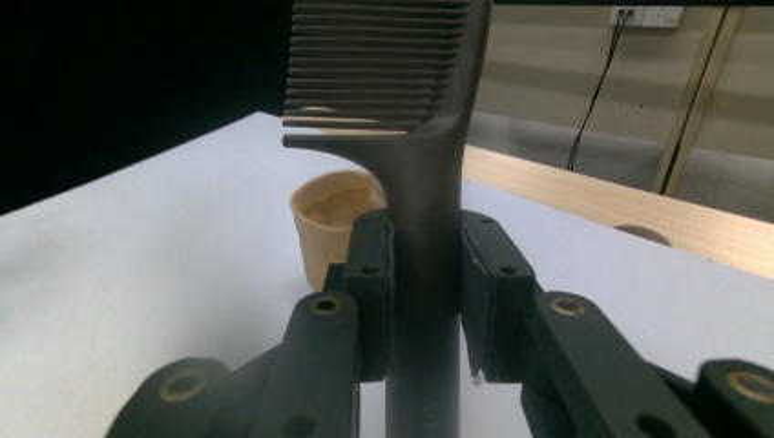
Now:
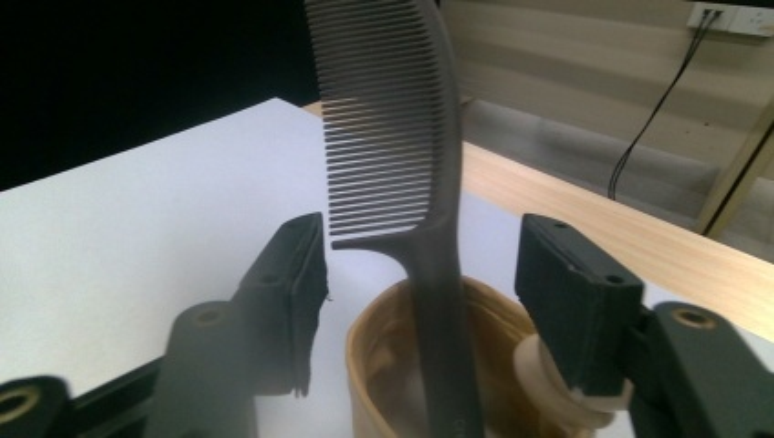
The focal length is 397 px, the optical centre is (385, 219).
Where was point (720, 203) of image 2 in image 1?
[666, 174]
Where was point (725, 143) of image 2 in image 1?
[659, 120]
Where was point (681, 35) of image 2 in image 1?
[605, 33]
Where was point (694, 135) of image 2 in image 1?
[633, 117]
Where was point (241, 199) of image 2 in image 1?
[237, 180]
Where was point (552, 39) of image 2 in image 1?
[501, 47]
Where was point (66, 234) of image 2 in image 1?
[118, 213]
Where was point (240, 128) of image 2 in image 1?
[232, 138]
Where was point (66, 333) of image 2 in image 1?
[132, 260]
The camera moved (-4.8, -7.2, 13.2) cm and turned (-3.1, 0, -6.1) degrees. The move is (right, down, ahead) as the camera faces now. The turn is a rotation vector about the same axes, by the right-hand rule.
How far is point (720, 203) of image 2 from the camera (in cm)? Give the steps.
Same point in image 1: (666, 174)
Lens distortion: small
Corrected for the turn = (666, 174) rotated by (3.1, 0, 6.1) degrees = (672, 183)
Shift in x = 672 − 720 = -48 px
Pixels from centre = 672 − 385 = 287 px
Depth = (focal length × move right − pixels from centre × move ahead) / shift = (397 × (-4.8) − 287 × 13.2) / (-48) = (-1905.6 − 3788.4) / (-48) = -5694 / (-48) = 118.6 cm
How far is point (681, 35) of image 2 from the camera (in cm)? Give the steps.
Same point in image 1: (605, 33)
Lens distortion: small
Corrected for the turn = (605, 33) rotated by (3.1, 0, 6.1) degrees = (631, 32)
Shift in x = 631 − 681 = -50 px
Pixels from centre = 631 − 385 = 246 px
Depth = (focal length × move right − pixels from centre × move ahead) / shift = (397 × (-4.8) − 246 × 13.2) / (-50) = (-1905.6 − 3247.2) / (-50) = -5152.8 / (-50) = 103.1 cm
